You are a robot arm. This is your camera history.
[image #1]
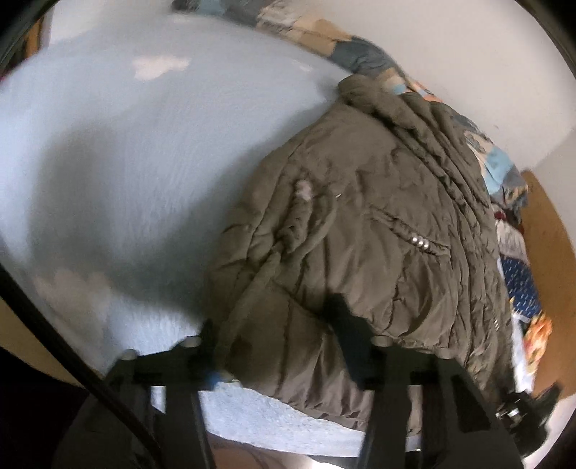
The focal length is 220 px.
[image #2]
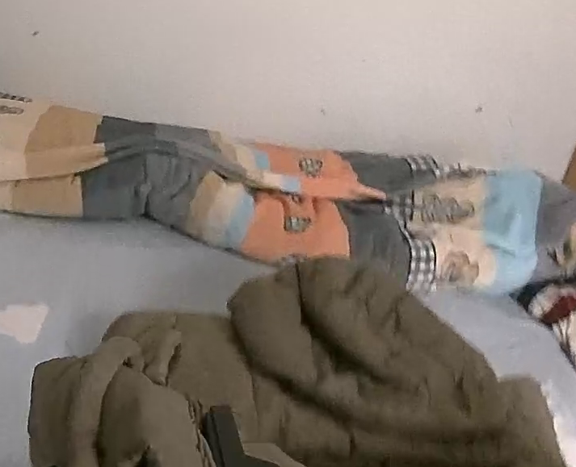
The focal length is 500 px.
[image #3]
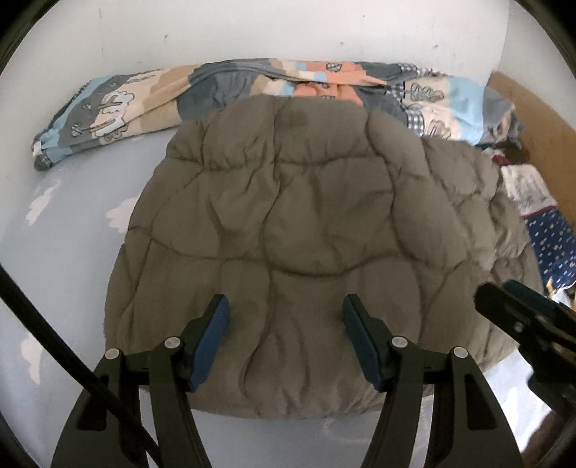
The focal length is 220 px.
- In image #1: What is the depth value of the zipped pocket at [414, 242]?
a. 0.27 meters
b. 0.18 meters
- b. 0.18 meters
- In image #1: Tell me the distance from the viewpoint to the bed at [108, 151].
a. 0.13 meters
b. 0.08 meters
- a. 0.13 meters
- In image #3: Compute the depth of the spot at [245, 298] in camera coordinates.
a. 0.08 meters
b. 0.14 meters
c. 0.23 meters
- b. 0.14 meters
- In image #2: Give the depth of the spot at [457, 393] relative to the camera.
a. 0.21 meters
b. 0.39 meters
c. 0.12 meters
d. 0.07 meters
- b. 0.39 meters
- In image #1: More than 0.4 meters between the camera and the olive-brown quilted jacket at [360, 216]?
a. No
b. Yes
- a. No
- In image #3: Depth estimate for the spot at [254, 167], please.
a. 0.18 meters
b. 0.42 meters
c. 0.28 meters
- a. 0.18 meters
